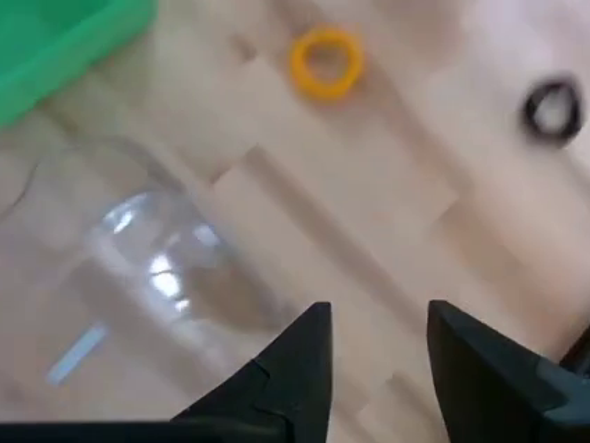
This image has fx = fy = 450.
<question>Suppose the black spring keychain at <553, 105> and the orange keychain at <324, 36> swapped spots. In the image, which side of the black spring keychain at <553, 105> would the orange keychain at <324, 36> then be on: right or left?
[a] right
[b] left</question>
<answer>[a]</answer>
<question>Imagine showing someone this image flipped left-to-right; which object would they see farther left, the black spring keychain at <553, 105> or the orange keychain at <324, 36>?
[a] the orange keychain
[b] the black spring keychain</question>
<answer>[b]</answer>
